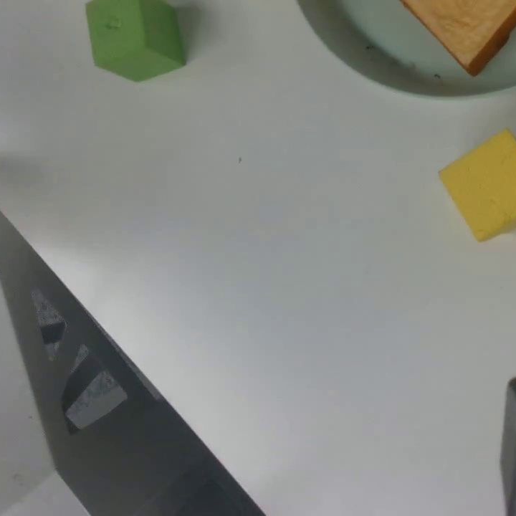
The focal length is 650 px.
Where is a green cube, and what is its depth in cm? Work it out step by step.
Position in the image: (136, 37)
Opposite edges: (90, 40), (182, 40)
Span in pixels = 182 - 90 = 92 px
Actual span ≈ 4.8 cm
Distance = focal length · actual span / span in pixels = 650 · 4.8 / 92 = 33.9 cm
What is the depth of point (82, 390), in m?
0.503
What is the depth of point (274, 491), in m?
0.350
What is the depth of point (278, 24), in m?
0.347
